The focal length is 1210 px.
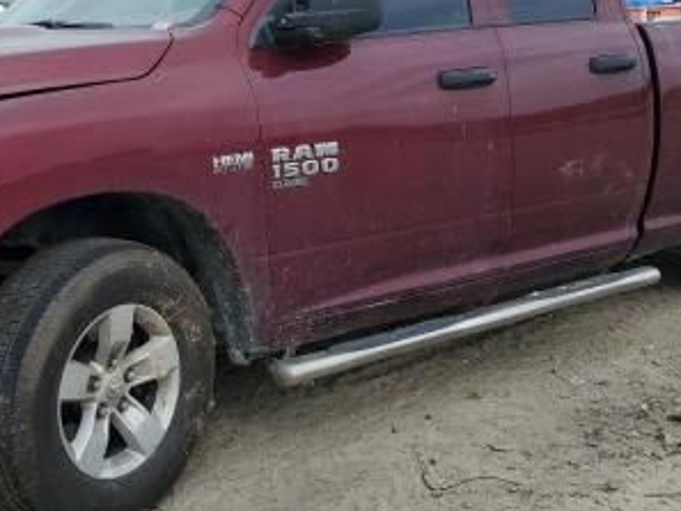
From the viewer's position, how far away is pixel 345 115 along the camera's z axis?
390 centimetres

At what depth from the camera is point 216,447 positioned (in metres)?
4.11

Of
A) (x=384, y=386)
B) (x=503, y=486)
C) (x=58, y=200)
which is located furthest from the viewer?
(x=384, y=386)

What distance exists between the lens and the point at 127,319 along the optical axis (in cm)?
336

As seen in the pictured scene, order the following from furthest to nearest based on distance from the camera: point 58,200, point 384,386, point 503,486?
1. point 384,386
2. point 503,486
3. point 58,200

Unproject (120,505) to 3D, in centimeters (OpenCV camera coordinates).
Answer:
(-62, 71, 340)

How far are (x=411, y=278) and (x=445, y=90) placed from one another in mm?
658

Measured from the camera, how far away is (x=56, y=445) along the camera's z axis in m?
3.19

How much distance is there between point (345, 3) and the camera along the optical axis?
3672 mm

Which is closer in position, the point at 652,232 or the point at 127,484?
the point at 127,484

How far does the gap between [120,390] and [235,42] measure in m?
1.12

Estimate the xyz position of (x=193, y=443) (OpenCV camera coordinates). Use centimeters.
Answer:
(-45, 57, 367)

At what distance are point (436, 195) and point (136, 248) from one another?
1.22 metres

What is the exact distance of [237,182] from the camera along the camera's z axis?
11.9 feet

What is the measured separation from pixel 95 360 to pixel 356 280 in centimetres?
102

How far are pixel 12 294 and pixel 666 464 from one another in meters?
2.14

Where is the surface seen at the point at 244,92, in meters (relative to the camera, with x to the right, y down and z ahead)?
(-0.29, -0.50, 3.66)

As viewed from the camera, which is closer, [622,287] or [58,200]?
[58,200]

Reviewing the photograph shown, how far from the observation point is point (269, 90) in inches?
147

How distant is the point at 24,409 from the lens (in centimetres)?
310

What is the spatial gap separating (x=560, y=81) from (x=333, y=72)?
115cm

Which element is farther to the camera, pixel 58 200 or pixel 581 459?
pixel 581 459

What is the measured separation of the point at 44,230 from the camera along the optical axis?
354cm
